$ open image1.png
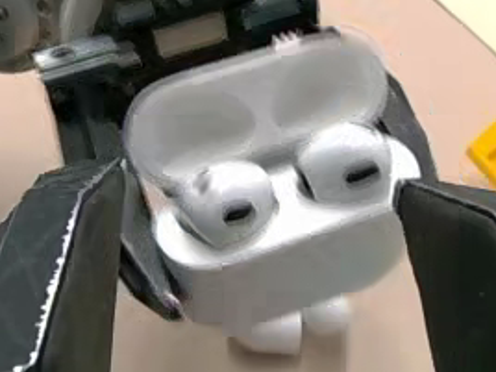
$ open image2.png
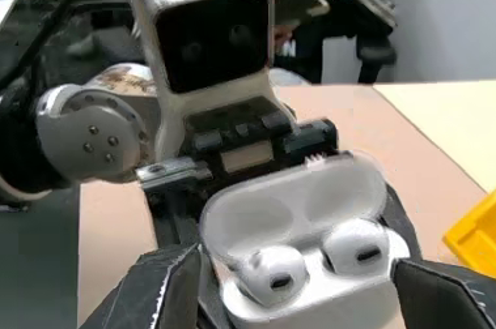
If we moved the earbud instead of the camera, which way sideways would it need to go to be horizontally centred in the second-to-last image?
Left.
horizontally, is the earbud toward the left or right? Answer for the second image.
Right.
